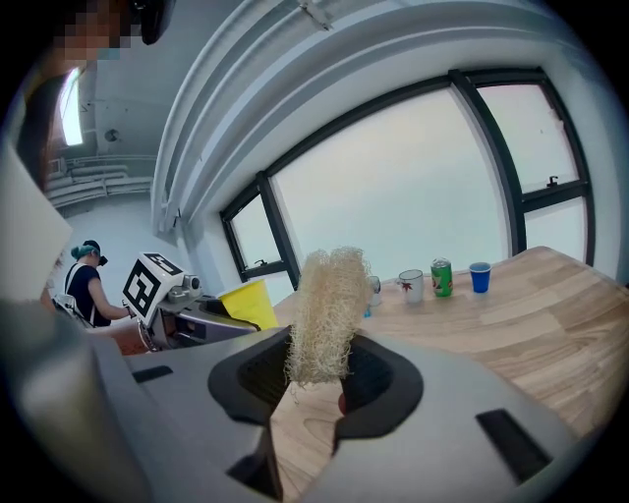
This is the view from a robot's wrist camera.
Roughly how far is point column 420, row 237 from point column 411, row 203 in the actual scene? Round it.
0.21 m
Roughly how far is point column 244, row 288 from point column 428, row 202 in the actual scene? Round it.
1.01 m
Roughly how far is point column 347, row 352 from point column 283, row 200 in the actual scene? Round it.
1.33 m
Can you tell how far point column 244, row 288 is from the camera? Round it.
0.17 m
